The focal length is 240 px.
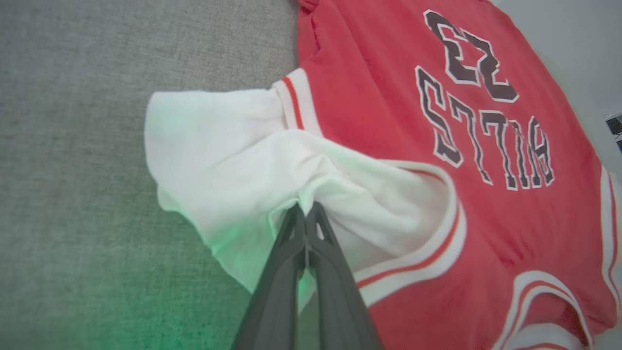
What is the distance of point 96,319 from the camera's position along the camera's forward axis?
8.0cm

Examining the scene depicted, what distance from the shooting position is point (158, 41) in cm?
11.3

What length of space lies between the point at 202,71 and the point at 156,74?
21mm

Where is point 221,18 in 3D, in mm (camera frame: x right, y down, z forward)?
(-51, -85, 133)

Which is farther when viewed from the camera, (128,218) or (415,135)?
(415,135)

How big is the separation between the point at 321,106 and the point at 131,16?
101mm

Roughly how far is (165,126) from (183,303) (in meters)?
0.071

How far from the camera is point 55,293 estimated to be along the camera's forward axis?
0.078 m

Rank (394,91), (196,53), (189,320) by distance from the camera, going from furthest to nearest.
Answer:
(394,91) → (196,53) → (189,320)

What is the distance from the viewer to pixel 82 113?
0.305ft

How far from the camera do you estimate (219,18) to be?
0.132m

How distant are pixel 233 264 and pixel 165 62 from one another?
0.326 ft

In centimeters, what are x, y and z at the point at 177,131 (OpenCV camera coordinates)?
(-5.6, -1.5, 9.9)

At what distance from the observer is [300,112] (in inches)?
4.76

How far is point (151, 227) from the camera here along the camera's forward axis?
9.3cm

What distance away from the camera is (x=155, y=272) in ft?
0.295

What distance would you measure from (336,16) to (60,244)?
178 millimetres

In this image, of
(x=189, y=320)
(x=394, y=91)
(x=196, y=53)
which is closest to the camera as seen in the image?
(x=189, y=320)

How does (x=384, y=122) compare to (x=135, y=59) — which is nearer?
(x=135, y=59)

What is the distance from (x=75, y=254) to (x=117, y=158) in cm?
3.8

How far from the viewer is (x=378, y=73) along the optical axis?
15.4cm

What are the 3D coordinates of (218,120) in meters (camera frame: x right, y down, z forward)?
(-0.041, -0.021, 0.106)

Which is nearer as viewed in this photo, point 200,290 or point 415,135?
point 200,290
